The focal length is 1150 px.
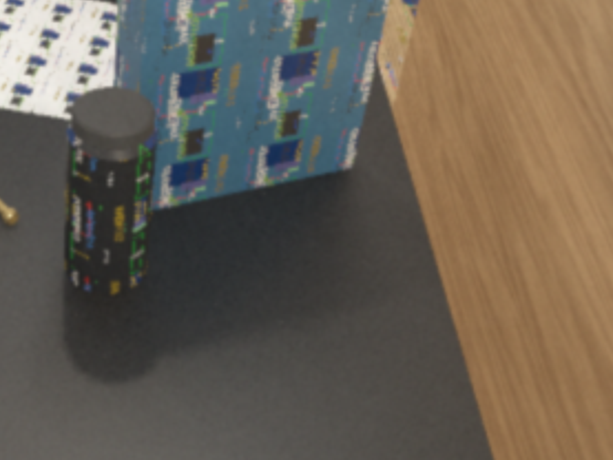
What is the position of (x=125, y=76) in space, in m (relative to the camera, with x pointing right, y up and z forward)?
(-0.140, 0.119, 0.872)

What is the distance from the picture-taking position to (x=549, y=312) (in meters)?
1.15

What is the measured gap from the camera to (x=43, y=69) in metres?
1.07

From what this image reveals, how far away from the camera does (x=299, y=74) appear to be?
3.014 ft

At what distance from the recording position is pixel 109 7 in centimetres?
116.9

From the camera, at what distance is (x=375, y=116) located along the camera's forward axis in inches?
42.90

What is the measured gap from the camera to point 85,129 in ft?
2.49

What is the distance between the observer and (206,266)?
2.947 ft

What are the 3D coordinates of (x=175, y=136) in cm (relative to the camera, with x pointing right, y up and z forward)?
(-10.3, 7.4, 89.7)

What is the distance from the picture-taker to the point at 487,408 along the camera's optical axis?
4.313 ft

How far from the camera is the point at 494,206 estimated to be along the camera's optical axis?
131.8cm
